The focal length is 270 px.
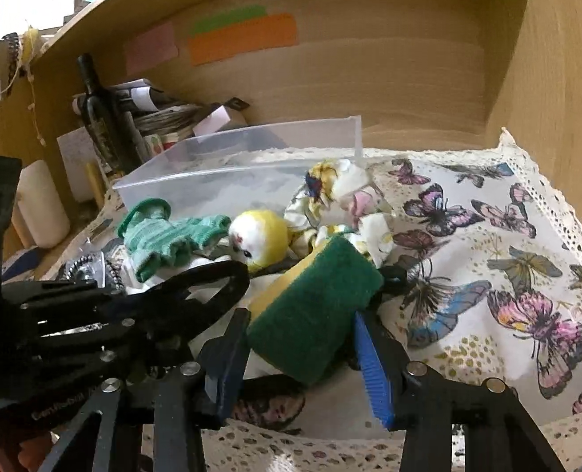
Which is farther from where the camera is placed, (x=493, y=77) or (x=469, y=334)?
(x=493, y=77)

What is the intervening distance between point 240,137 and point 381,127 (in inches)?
9.55

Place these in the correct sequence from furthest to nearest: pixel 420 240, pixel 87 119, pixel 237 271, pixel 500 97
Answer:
pixel 87 119
pixel 500 97
pixel 420 240
pixel 237 271

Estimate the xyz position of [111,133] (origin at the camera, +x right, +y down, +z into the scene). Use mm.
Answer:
(-292, -169, 353)

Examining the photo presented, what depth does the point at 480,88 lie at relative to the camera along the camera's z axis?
33.2 centimetres

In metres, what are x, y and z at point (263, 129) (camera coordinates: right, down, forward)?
(-0.037, -0.141, 0.343)

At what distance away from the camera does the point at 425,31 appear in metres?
0.31

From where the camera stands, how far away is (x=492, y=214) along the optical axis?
0.721ft

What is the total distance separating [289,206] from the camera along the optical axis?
209 millimetres

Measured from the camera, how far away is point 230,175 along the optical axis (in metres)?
0.21

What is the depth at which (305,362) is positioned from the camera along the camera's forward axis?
0.11m

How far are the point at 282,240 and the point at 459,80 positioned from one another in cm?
41.6

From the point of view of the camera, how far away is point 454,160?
32.5 centimetres

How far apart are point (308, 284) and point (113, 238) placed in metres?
0.29

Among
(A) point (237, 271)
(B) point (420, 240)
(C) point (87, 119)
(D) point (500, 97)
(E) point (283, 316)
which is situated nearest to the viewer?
(E) point (283, 316)

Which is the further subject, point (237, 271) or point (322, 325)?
point (237, 271)

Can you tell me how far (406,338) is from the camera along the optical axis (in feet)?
0.45

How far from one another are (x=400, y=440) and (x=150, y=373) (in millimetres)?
115

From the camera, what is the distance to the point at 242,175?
21.2 cm

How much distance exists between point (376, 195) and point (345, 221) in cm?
2.9

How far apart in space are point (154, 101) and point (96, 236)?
0.800 feet

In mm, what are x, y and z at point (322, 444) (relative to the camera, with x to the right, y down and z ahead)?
(13, 91, 94)

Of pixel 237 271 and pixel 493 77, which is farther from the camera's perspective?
pixel 493 77
